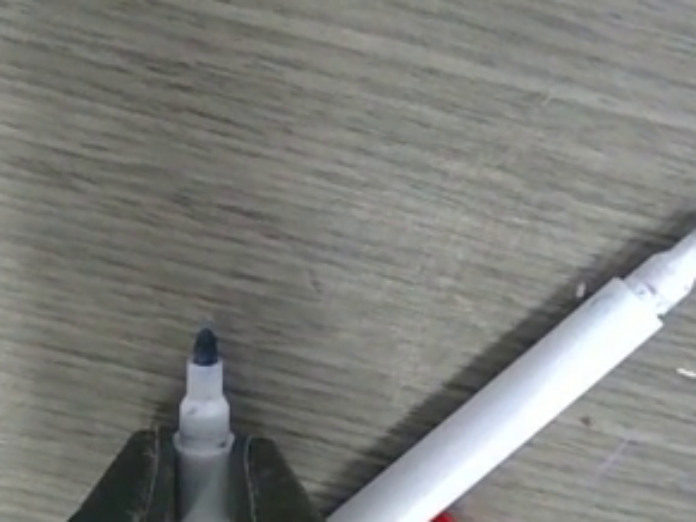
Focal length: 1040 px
Along the camera's viewing axis, the surface at (x=379, y=408) is 14.9cm out.
The surface at (x=462, y=269) sits 14.4cm from the camera.
Along the camera's viewing axis, the surface at (x=292, y=317) is 14.3cm out.
The camera is separated from the surface at (x=539, y=516) by 15.8cm.
From the viewpoint of this photo, the surface at (x=661, y=111) is 14.0cm away.
